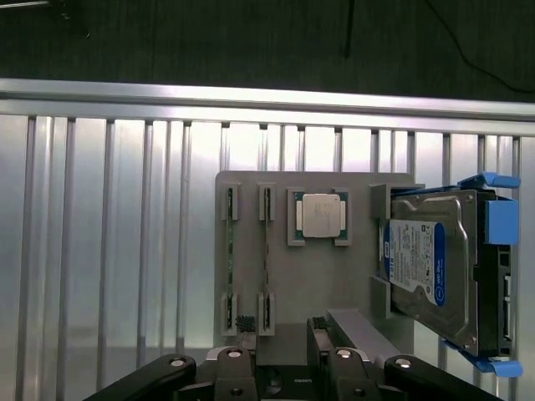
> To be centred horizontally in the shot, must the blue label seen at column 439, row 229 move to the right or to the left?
left
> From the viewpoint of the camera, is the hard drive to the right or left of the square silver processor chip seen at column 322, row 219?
right
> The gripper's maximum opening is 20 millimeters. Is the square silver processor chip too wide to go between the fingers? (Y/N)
Y
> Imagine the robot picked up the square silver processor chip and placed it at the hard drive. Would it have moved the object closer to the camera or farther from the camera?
closer
